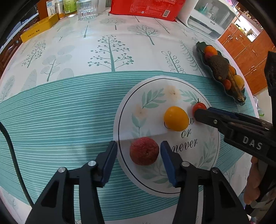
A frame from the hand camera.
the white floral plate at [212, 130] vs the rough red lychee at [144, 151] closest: The rough red lychee.
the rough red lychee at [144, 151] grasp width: 3.3 centimeters.
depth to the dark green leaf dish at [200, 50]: 21.5 centimeters.
